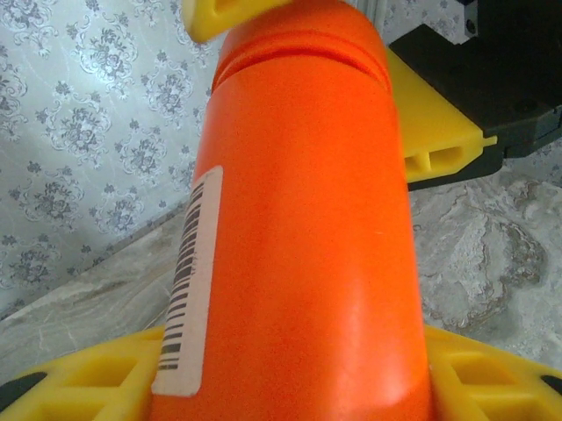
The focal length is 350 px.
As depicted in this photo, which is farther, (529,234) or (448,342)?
(529,234)

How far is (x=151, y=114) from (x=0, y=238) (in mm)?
213

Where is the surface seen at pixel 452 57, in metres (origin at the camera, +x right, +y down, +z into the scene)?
(0.059, -0.055, 0.121)

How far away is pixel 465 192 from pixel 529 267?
0.149 m

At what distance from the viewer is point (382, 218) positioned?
6.3 cm

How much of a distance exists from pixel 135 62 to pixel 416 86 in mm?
364

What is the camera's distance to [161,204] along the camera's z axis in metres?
0.503

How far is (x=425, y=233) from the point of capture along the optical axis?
0.470 metres

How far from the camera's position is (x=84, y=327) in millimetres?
379

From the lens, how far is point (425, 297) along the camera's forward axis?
0.398 m

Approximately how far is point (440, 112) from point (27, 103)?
37.5cm

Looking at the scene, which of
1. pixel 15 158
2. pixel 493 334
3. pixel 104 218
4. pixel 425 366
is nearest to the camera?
pixel 425 366

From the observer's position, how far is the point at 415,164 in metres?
0.116

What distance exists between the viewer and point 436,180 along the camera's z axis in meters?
0.123

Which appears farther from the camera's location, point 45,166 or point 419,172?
point 45,166

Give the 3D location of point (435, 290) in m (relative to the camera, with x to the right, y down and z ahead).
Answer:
(0.177, 0.094, 0.404)

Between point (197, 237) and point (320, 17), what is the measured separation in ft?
0.182

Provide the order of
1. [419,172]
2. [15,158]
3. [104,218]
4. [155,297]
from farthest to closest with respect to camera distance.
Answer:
[104,218] → [155,297] → [15,158] → [419,172]

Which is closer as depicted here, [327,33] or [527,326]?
[327,33]

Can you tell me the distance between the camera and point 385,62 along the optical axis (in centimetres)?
8.7

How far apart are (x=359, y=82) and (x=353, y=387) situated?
5.8 centimetres

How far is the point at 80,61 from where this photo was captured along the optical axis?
0.345 metres

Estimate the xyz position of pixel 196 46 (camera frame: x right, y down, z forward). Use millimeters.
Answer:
(-113, -208, 433)
